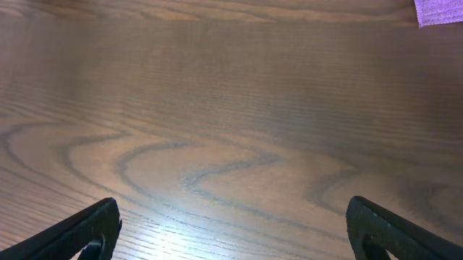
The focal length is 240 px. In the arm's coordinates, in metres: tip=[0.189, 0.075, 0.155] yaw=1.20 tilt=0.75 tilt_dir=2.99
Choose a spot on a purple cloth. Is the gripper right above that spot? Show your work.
Purple cloth: pixel (438, 11)
Spot straight below the gripper: (260, 206)
Offset right in the image ≈ 0.202 m
Offset up in the image ≈ 0.206 m
Image right, in the arm's axes = (cos(yaw), sin(yaw)) = (cos(1.20), sin(1.20)) = (0.362, 0.932)
Image up, in the arm's axes = (-sin(yaw), cos(yaw)) = (-0.932, 0.362)
Move = offset right × image right + offset up × image up = 0.202 × (0.362, 0.932) + 0.206 × (-0.932, 0.362) = (-0.119, 0.263) m
New position = tip + move = (0.189, 0.075) + (-0.119, 0.263) = (0.070, 0.338) m
Distance to move = √((-0.119)² + 0.263²) = 0.289 m
Lined up (within 0.02 m)? 0.289 ≥ 0.02, so no
